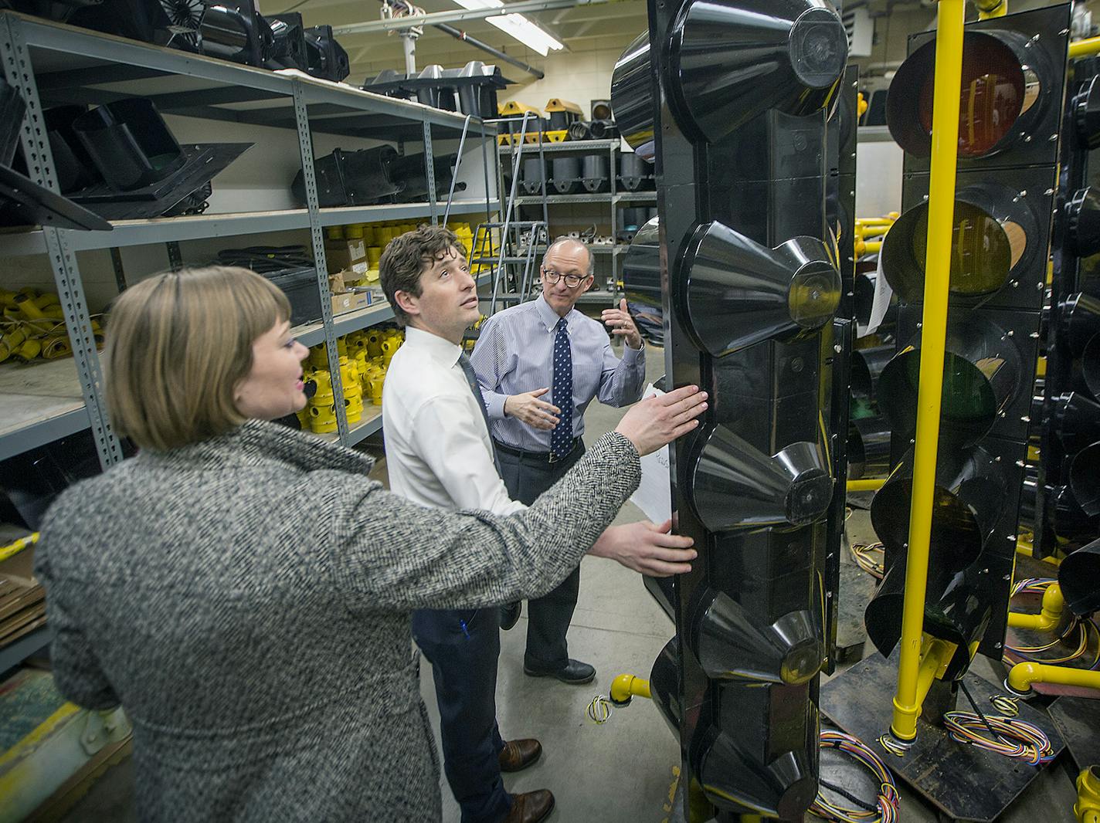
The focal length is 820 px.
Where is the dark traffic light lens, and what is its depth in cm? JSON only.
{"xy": [985, 96], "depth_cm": 198.4}
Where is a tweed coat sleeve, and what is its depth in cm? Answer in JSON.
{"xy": [474, 542], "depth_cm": 139.5}
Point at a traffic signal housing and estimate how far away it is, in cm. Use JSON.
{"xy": [975, 324], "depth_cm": 214.1}
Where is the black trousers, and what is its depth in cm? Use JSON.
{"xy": [561, 597], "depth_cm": 309.8}
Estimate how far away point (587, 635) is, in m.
3.533
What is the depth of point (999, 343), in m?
2.111
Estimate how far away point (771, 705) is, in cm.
183.1
